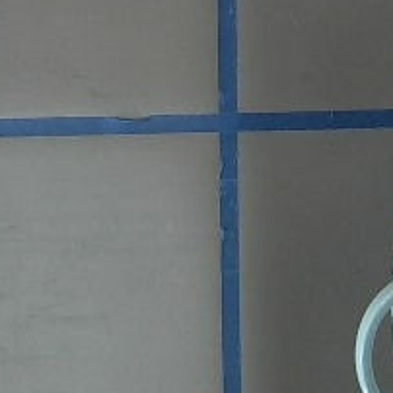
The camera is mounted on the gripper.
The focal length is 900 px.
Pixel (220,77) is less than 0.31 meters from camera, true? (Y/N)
N
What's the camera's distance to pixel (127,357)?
~0.495 meters
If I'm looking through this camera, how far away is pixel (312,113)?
~0.472 meters
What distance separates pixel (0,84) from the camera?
~0.472 meters
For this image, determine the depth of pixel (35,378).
~0.498 meters
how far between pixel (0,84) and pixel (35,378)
~0.163 meters
